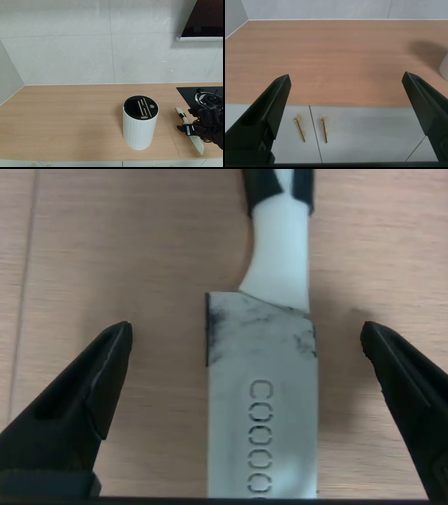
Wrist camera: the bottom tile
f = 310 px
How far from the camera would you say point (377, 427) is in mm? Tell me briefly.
Roughly 152 mm.
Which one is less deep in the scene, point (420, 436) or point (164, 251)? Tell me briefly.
Point (420, 436) sits closer.
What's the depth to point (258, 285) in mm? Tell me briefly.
Maybe 141 mm.
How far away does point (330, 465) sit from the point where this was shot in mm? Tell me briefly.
About 148 mm from the camera.
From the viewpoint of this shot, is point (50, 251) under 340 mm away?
Yes.
